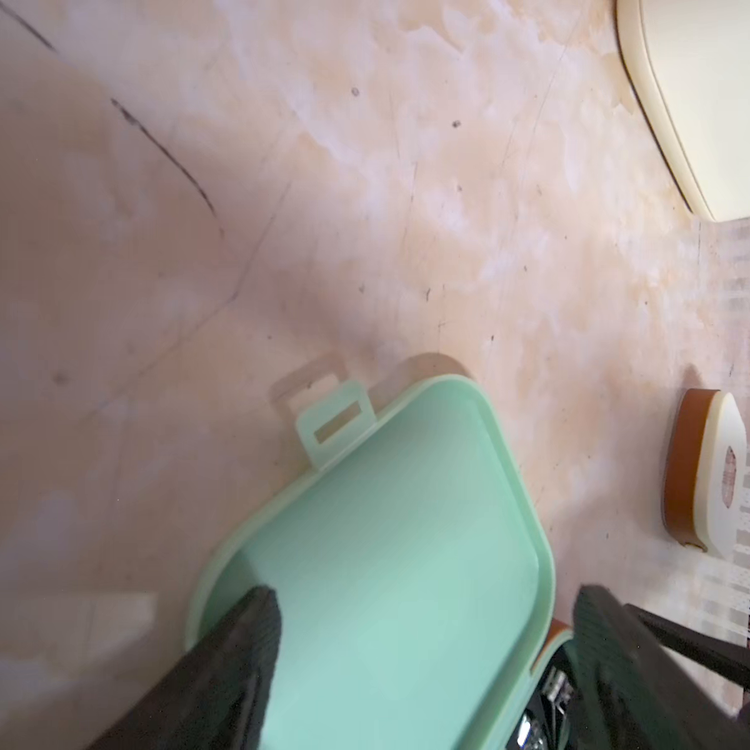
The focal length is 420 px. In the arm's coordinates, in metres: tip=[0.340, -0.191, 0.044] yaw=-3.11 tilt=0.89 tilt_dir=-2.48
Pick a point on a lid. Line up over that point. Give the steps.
Lid: at (399, 550)
Going straight down, the gripper lands at: (352, 570)
Error right in the image ≈ 0.017 m
Error up in the image ≈ -0.001 m
Image right, in the arm's axes = (cos(yaw), sin(yaw)) = (cos(-3.11), sin(-3.11)) = (-1.000, -0.032)
Image up, in the arm's axes = (-sin(yaw), cos(yaw)) = (0.032, -1.000)
Move = error right × image right + error up × image up = 0.017 × (-1.000, -0.032) + (-0.001) × (0.032, -1.000) = (-0.017, 0.000) m
Goal = tip + move = (0.340, -0.191) + (-0.017, 0.000) = (0.323, -0.191) m
Length of the move = √((-0.017)² + 0.000²) = 0.017 m
Lined up before the move (within 0.02 m)? 0.017 < 0.02, so yes
